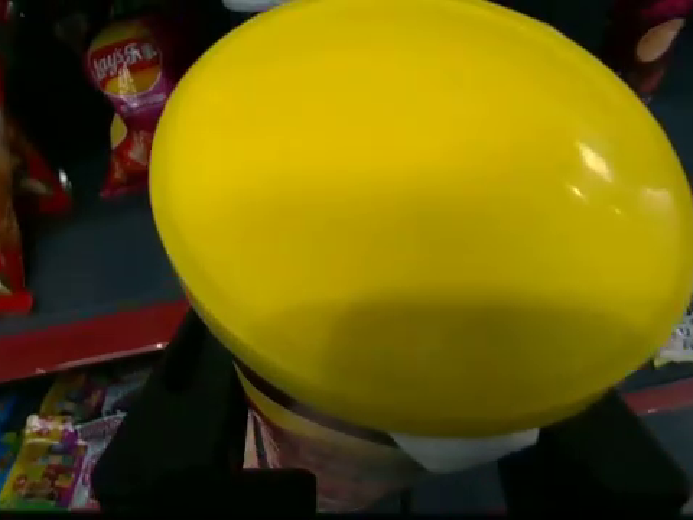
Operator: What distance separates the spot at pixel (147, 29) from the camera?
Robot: 18.4 inches
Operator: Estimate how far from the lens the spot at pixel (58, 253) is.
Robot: 17.8 inches
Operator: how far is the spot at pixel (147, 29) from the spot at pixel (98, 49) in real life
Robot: 2.1 inches
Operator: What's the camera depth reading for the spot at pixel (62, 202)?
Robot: 20.1 inches
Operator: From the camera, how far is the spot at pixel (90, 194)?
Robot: 20.5 inches
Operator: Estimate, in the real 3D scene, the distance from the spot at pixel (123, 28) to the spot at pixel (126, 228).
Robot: 8.0 inches
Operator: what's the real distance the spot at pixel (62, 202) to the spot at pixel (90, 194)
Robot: 1.2 inches
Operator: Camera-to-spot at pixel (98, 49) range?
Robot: 18.2 inches
